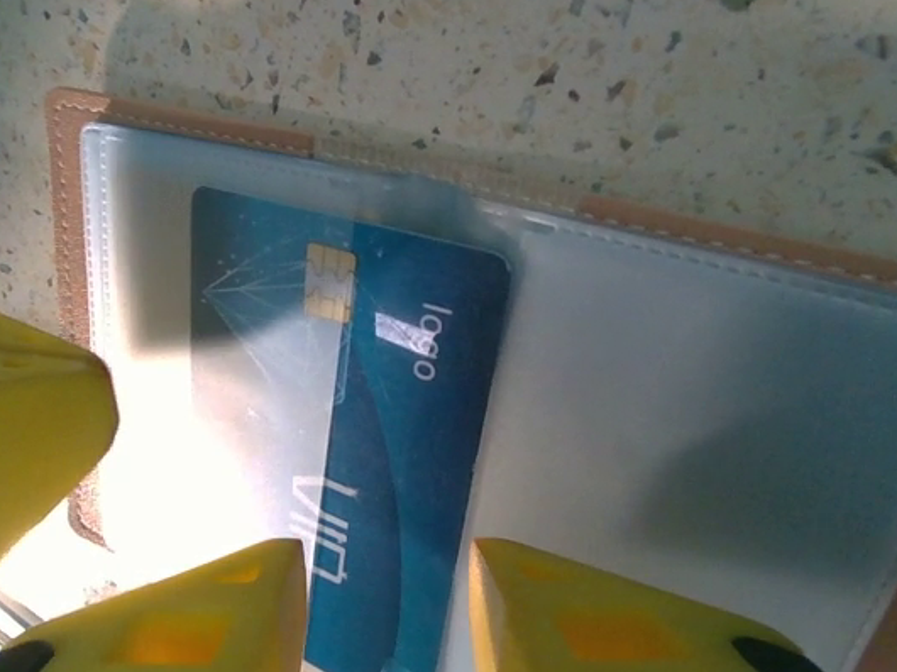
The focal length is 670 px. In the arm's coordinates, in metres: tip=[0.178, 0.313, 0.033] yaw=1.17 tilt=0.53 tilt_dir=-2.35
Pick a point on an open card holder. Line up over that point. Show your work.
Open card holder: pixel (137, 141)
Spot straight below the gripper: (431, 520)
Offset right in the picture ≈ -0.061 m
Offset up in the picture ≈ 0.059 m
Picture right, in the arm's axes = (cos(yaw), sin(yaw)) = (cos(1.17), sin(1.17)) = (0.390, 0.921)
Picture up, in the arm's axes = (-sin(yaw), cos(yaw)) = (-0.921, 0.390)
Move = offset right × picture right + offset up × picture up = -0.061 × (0.390, 0.921) + 0.059 × (-0.921, 0.390) = (-0.078, -0.033) m
New position = tip + move = (0.178, 0.313) + (-0.078, -0.033) = (0.100, 0.280) m
Distance to move = √((-0.078)² + (-0.033)²) = 0.085 m
Lined up already (within 0.02 m)? 0.085 ≥ 0.02, so no
